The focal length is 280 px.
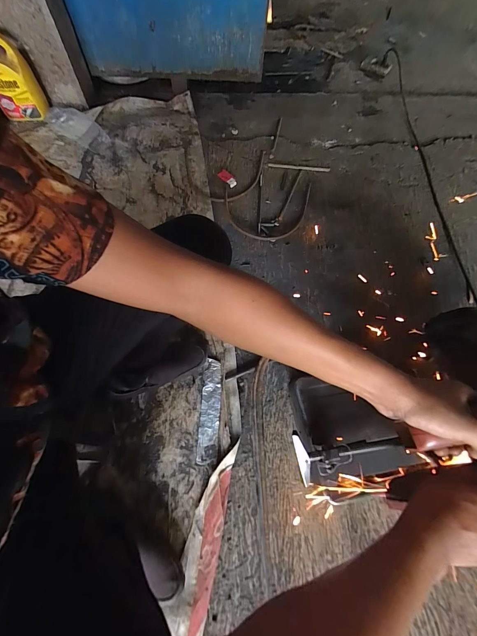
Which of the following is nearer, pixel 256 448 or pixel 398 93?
pixel 256 448

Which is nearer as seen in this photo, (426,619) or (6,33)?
(426,619)

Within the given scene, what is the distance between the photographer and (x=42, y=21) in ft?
3.022

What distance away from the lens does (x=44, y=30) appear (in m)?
0.941

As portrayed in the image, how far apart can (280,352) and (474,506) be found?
244 mm

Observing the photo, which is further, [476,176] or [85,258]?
[476,176]

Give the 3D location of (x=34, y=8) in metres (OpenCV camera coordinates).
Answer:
(-0.738, -1.122, 0.889)

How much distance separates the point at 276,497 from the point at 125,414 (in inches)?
15.69

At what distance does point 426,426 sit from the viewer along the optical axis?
0.304m

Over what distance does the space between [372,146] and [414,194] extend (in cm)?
27.2

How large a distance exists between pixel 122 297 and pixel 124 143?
3.807 ft

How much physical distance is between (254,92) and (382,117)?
1.805ft

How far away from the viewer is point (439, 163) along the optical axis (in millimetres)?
1045

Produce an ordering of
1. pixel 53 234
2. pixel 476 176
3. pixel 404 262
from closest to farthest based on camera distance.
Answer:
1. pixel 53 234
2. pixel 404 262
3. pixel 476 176

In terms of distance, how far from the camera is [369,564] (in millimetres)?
276

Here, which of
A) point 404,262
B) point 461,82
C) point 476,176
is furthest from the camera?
point 461,82

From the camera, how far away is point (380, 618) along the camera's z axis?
0.776 ft

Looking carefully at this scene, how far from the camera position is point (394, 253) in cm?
89.5

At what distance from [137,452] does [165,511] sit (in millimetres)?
135

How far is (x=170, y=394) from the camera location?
2.403ft

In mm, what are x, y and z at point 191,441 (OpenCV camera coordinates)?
(-115, 291, 696)

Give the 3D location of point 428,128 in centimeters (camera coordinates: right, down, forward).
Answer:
(74.8, -75.2, 110.1)

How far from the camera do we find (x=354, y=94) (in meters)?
1.167
